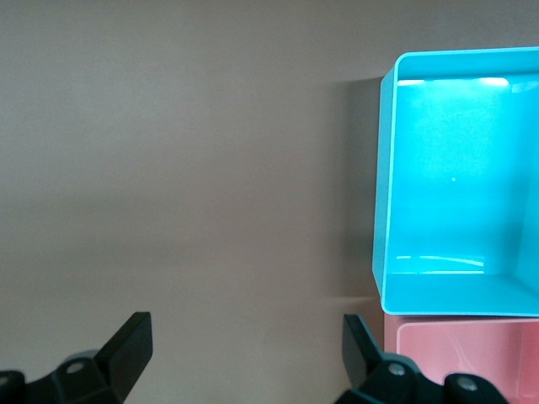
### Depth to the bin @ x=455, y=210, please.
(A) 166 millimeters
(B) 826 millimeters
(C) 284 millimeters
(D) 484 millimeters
(D)

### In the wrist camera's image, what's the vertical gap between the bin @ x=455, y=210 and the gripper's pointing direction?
11 millimeters up

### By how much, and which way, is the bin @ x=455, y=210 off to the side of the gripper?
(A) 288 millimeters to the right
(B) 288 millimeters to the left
(A)

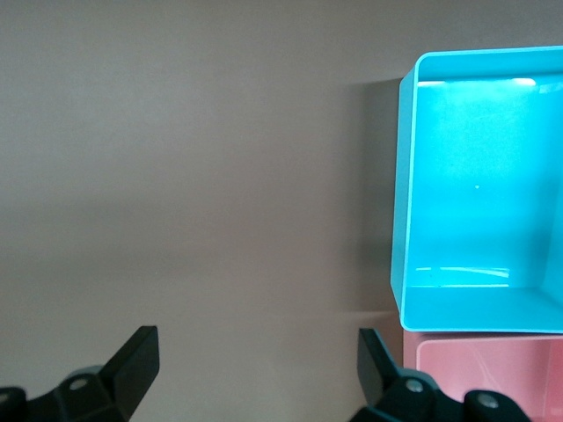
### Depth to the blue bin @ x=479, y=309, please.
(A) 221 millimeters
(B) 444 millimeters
(B)

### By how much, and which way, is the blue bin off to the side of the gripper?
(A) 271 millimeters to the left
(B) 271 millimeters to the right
(B)

